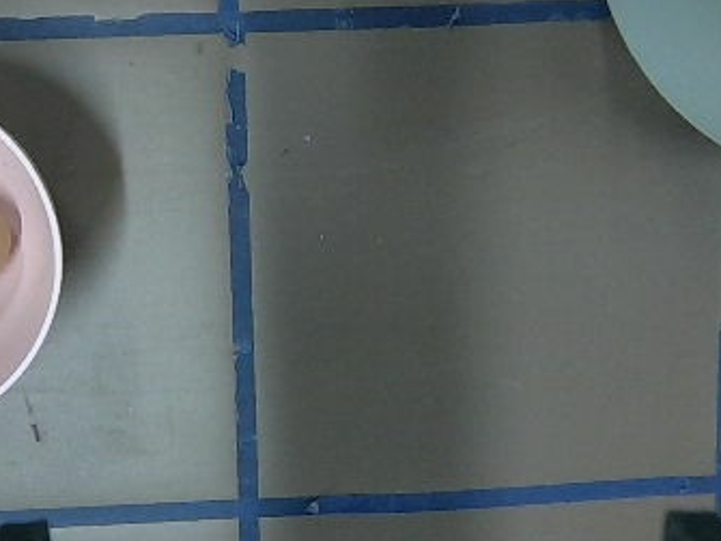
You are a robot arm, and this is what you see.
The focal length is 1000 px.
Point (205, 490) is how far from point (375, 276) in millimeters? 135
Could you estimate how far point (694, 479) is from the camera in millimeters? 528
camera to point (59, 361) distance pls
[millimeters] 476
